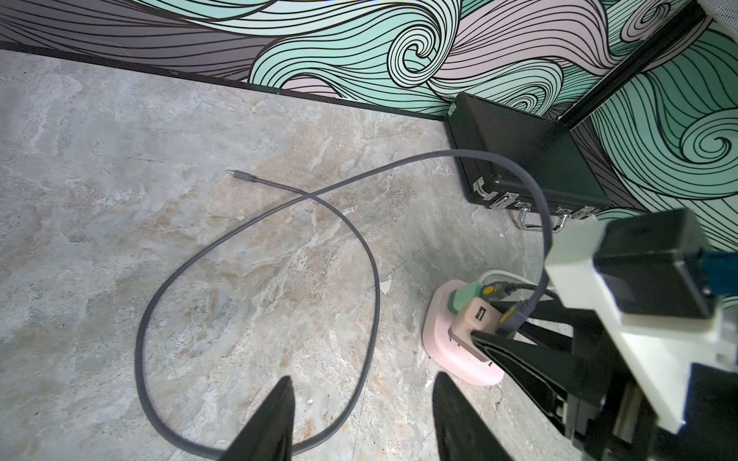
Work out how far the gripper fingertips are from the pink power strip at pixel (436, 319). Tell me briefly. roughly 22.6 cm
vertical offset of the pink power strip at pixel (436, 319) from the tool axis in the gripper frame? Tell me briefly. Move the gripper 13.0 cm down.
